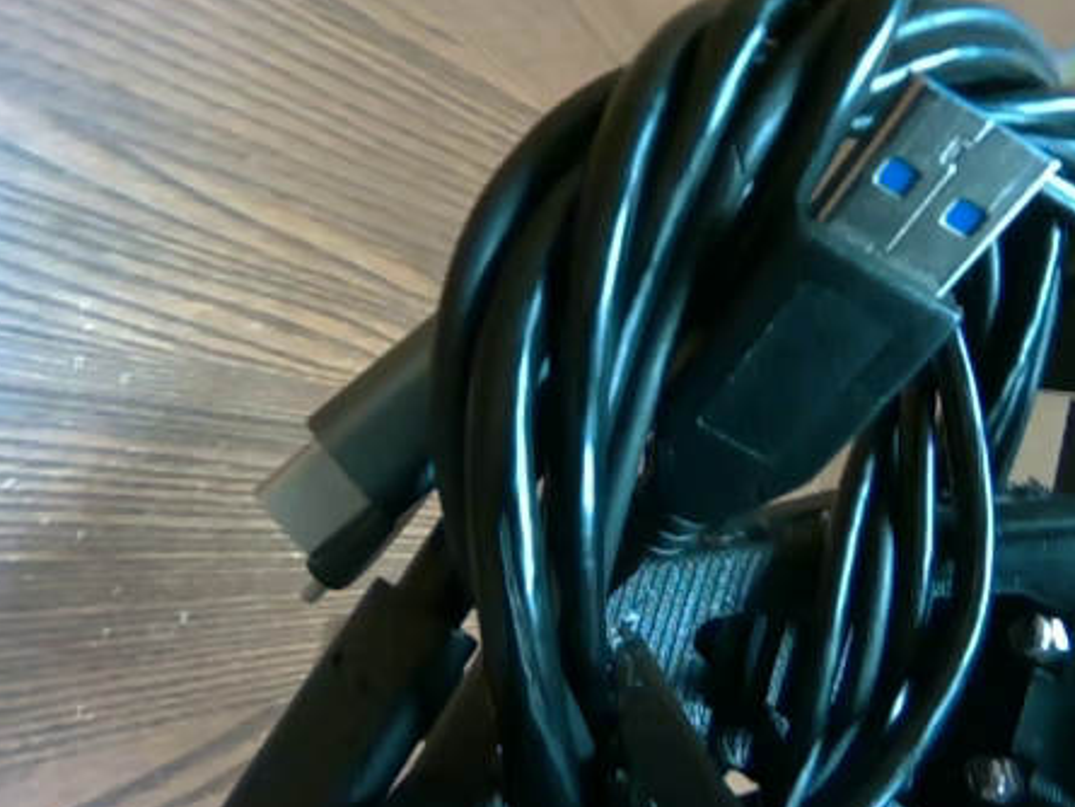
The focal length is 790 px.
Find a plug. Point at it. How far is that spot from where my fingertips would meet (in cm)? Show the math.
Where the fingertips would meet: at (573, 666), depth ≈ 9.5 cm
Plug: at (839, 317), depth ≈ 8.3 cm
Forward = object depth − fingertip depth = 8.3 − 9.5 = -1.2 cm
Right of the fingertips ≈ 2.8 cm
Down from the fingertips ≈ -4.1 cm
Total distance = √(forward² + right² + down²) = √((-1.2)² + 2.8² + (-4.1)²) = 5.1 cm
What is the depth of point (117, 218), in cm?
21.9
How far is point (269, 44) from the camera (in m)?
0.272
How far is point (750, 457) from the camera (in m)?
0.092
